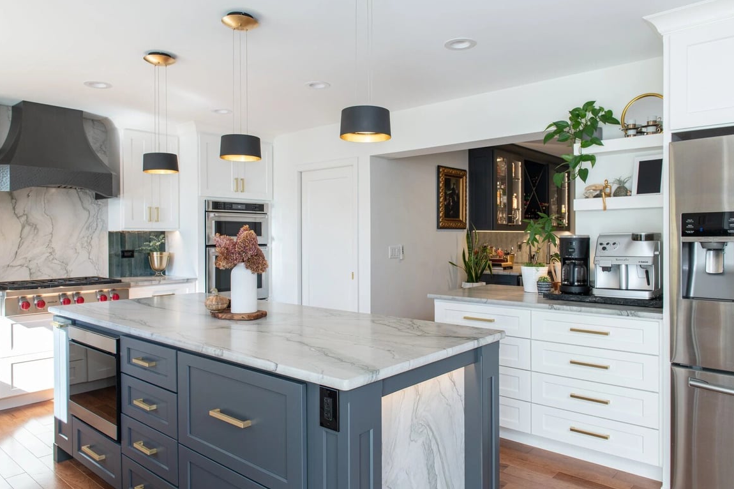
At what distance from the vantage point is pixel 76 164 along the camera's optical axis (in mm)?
4297

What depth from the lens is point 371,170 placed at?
467cm

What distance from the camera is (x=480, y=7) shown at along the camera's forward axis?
2.47m

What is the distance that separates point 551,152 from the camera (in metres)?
6.79

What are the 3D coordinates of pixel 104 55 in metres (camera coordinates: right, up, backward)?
(-1.61, 1.16, -3.11)

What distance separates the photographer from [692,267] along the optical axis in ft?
8.17

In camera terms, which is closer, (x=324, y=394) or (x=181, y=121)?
(x=324, y=394)

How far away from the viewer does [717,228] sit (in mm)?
2396

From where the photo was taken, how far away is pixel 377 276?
474 centimetres

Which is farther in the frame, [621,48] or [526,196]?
[526,196]

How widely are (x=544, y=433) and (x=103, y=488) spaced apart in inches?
98.8

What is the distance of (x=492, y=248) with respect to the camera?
650cm

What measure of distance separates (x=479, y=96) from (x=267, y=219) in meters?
2.68

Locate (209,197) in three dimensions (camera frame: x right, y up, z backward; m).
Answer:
(-1.56, 0.47, -5.04)

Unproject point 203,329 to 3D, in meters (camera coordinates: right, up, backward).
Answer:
(-0.72, -0.37, -2.25)

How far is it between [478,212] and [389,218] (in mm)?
1532

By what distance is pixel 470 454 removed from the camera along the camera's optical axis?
6.87ft

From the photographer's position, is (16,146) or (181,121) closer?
(16,146)

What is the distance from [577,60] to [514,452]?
2.47 m

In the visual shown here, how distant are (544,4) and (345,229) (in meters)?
2.87

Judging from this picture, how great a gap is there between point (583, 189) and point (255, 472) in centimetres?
270

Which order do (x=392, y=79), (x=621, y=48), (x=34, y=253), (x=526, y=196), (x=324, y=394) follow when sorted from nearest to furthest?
1. (x=324, y=394)
2. (x=621, y=48)
3. (x=392, y=79)
4. (x=34, y=253)
5. (x=526, y=196)

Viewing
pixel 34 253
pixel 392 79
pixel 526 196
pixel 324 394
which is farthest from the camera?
pixel 526 196
